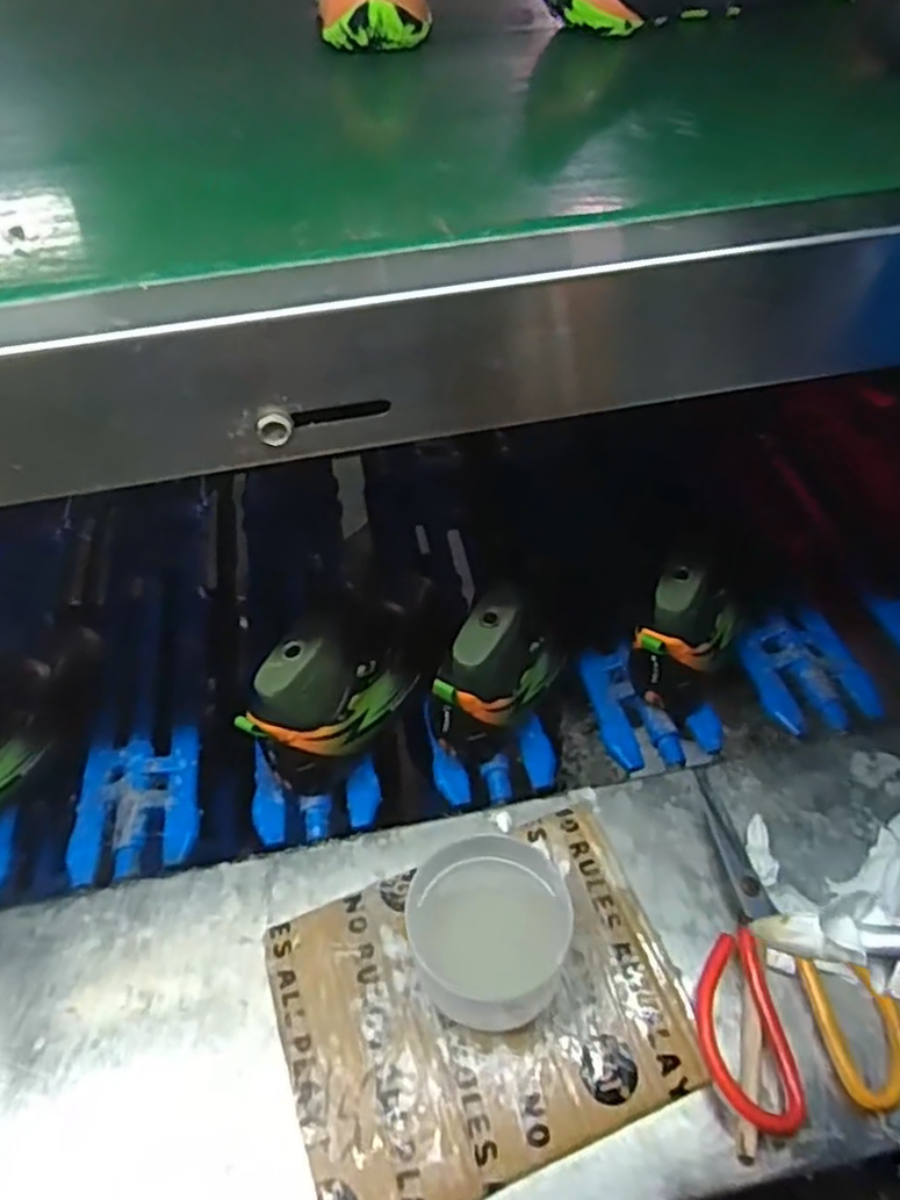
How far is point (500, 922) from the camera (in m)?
0.448
